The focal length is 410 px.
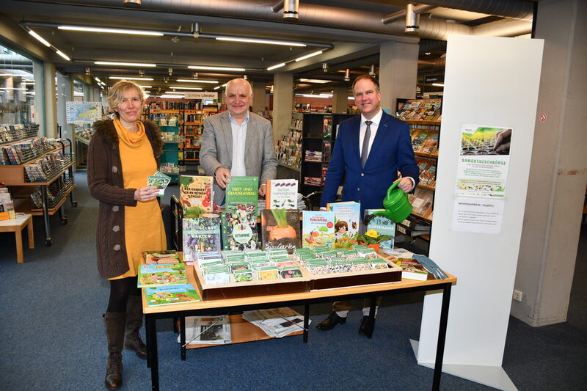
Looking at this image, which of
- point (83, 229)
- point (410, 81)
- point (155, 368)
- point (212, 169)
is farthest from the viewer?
point (410, 81)

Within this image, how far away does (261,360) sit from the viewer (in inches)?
121

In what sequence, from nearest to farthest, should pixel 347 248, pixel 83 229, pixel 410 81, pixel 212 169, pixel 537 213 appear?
1. pixel 347 248
2. pixel 212 169
3. pixel 537 213
4. pixel 83 229
5. pixel 410 81

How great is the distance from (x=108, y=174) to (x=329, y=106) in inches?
1078

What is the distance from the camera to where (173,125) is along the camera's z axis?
11.6m

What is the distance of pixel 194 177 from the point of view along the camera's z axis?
7.72 ft

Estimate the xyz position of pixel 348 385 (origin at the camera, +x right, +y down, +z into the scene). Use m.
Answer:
(0.37, 1.28, 2.79)

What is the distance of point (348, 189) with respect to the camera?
329 centimetres

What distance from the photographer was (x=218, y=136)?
3.17 m

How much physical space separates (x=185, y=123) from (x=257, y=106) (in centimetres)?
284

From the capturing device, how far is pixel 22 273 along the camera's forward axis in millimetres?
4645

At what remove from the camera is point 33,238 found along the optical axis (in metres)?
5.61

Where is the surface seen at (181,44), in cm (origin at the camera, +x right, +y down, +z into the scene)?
(-284, -384, 1052)

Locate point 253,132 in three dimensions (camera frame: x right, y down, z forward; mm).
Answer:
(-311, -491, 3221)

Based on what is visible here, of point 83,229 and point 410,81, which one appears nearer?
point 83,229

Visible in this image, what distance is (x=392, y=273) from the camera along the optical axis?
2.20 metres

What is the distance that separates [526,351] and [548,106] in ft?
6.93

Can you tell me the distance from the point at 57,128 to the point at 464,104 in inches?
462

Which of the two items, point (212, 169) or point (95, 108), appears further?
point (95, 108)

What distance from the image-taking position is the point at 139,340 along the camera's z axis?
3.01 metres

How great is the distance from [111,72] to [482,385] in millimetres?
14540

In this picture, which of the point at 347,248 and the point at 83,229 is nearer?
the point at 347,248

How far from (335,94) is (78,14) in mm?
12692
